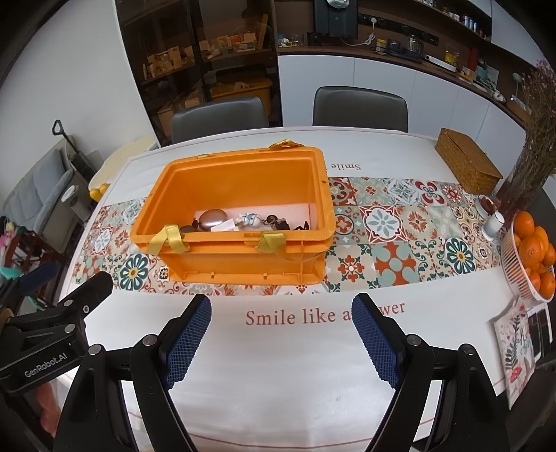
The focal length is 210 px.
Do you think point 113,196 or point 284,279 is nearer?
point 284,279

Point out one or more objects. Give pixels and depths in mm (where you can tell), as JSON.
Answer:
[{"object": "printed coaster", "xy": [514, 351]}, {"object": "orange plastic crate", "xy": [243, 268], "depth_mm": 340}, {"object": "woven basket", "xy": [467, 162]}, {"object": "white cup", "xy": [493, 223]}]

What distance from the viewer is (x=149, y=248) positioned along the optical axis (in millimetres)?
261

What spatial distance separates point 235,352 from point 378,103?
868mm

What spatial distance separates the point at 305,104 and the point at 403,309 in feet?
3.557

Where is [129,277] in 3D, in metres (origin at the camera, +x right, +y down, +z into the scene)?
(-0.341, 0.085, 0.389)

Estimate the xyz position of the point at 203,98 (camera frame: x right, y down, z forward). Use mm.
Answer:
(-491, -888, 1073)

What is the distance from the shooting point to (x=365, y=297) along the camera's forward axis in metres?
0.112

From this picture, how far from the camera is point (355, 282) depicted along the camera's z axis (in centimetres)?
35.6

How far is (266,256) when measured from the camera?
0.300 metres

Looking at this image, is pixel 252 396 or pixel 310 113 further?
pixel 310 113

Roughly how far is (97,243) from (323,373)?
25.87 inches

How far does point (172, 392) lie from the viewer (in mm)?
260

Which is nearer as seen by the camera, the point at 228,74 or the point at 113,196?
the point at 113,196

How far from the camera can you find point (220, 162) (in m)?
0.362

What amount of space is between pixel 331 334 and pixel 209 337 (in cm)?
20.0

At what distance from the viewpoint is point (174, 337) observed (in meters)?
0.082

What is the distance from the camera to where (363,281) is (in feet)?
1.166
